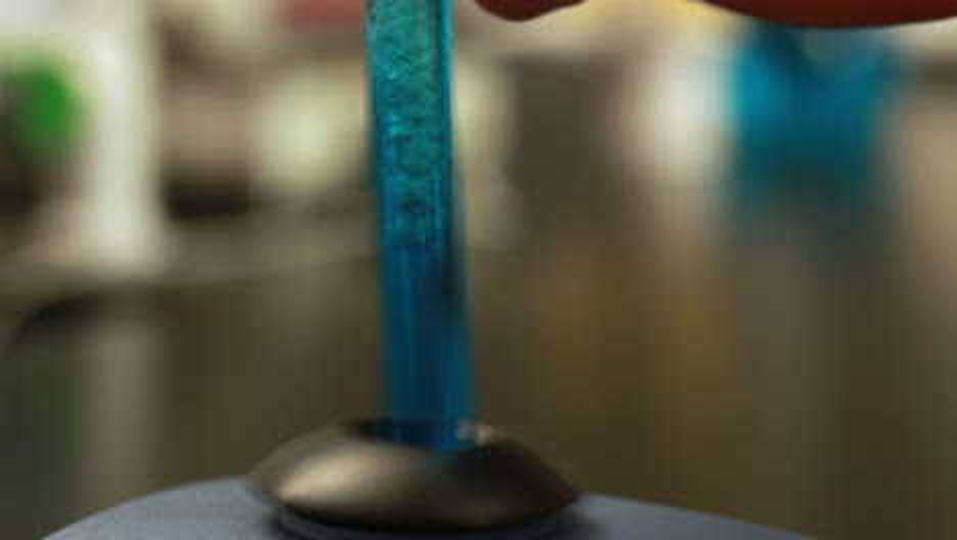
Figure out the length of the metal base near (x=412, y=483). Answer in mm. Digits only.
48

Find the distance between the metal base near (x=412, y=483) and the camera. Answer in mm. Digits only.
302

